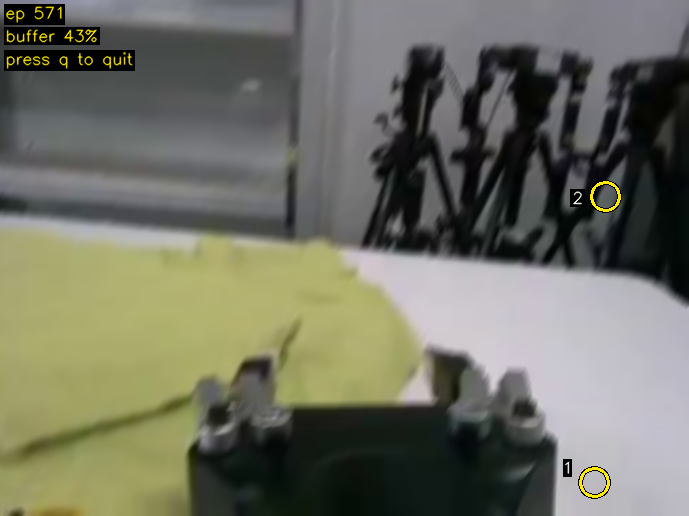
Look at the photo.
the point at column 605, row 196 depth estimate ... 1228 mm
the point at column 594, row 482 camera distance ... 211 mm
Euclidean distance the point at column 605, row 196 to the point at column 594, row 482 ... 1200 mm
